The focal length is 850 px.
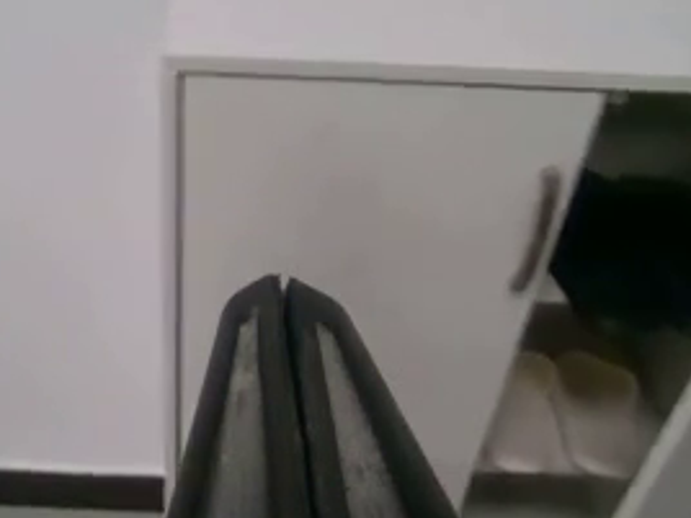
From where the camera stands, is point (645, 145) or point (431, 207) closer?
point (431, 207)

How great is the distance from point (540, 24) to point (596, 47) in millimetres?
44

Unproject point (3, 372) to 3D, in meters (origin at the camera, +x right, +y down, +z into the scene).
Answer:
(-0.423, 0.139, 1.002)

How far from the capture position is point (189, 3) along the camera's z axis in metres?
0.557

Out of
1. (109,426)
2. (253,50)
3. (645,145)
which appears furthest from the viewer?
(109,426)

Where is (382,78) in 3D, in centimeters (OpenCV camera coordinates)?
(1.9, -10.4, 52.1)

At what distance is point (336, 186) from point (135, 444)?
674 mm

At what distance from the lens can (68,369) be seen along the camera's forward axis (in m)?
1.010

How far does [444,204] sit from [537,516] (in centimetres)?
65.3

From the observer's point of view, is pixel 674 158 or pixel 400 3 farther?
pixel 674 158

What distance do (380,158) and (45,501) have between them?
835 mm

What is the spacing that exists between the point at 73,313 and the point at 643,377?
641 millimetres

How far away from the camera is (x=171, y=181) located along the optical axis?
0.534 metres

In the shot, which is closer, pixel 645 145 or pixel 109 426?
pixel 645 145

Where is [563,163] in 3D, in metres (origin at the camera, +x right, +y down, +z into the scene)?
(0.134, -0.058, 0.574)

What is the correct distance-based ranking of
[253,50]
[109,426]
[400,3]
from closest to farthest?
1. [253,50]
2. [400,3]
3. [109,426]

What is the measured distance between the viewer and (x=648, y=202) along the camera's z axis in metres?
0.809

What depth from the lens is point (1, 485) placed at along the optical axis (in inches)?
43.68

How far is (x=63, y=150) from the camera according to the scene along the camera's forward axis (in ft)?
2.754

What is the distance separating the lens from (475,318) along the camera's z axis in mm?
644

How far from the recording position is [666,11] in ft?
2.090

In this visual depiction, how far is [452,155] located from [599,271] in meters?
0.248

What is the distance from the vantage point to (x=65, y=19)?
0.769 m
